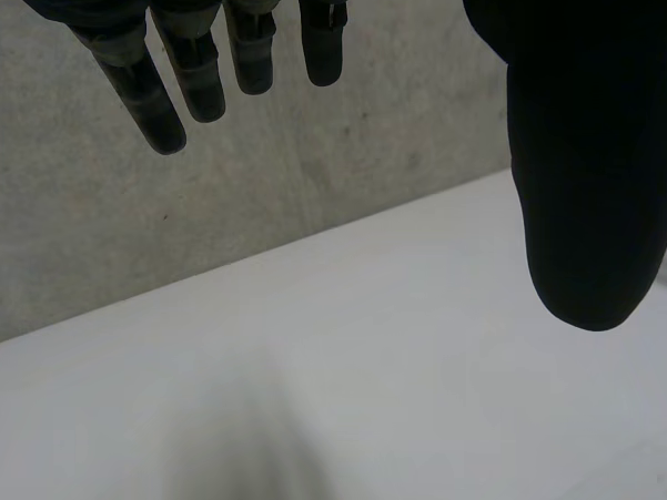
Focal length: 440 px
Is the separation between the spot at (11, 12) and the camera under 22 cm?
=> No.
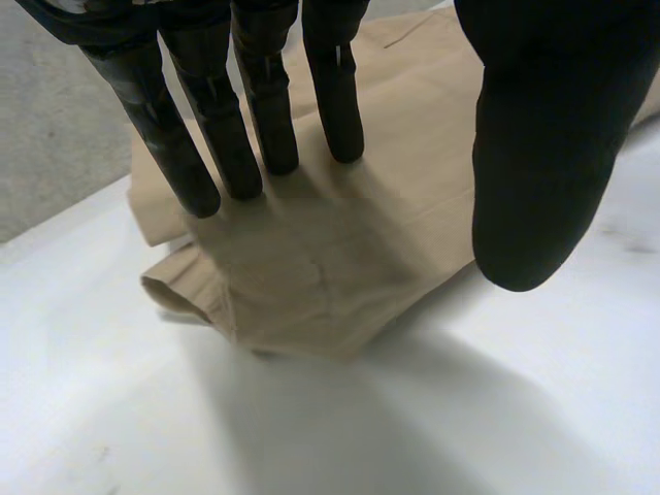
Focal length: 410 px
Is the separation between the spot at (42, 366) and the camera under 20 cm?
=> No.
